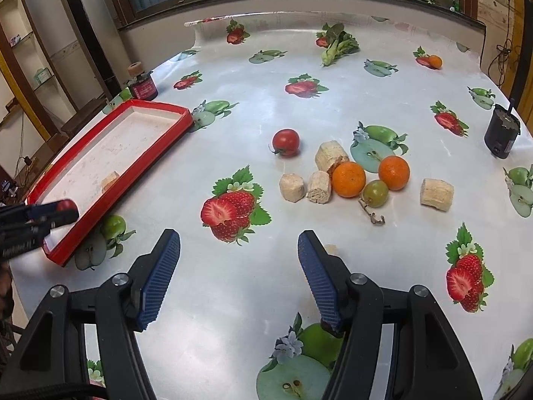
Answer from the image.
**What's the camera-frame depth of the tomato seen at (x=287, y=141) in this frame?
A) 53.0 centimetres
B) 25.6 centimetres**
B

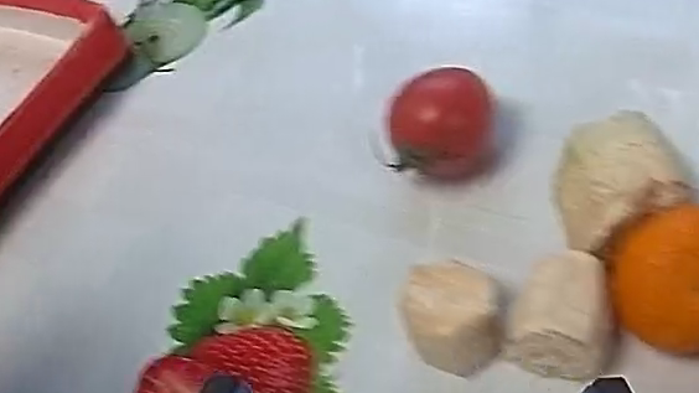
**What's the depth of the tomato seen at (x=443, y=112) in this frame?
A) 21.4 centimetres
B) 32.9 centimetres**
A

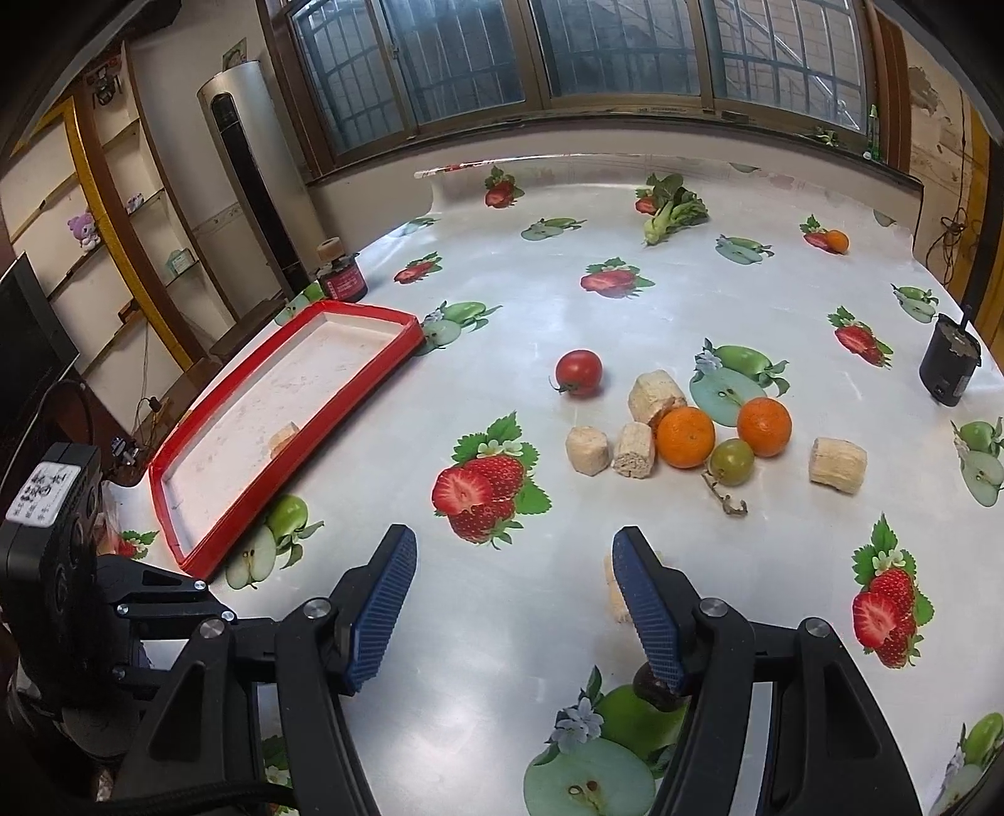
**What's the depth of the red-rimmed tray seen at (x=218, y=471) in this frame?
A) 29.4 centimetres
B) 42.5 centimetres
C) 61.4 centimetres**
A

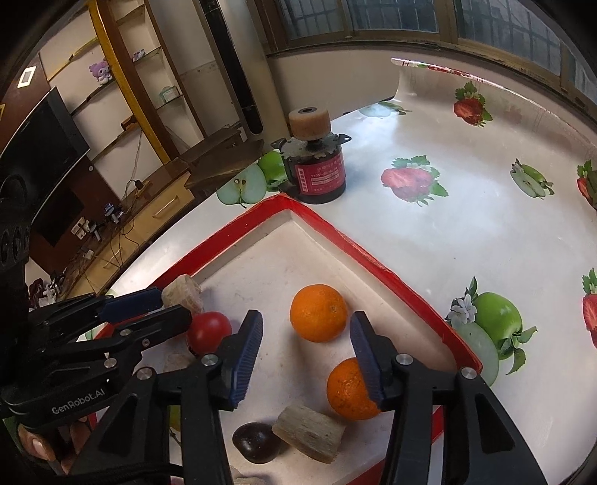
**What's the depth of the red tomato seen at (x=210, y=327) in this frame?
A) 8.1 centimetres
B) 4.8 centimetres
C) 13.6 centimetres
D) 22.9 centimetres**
C

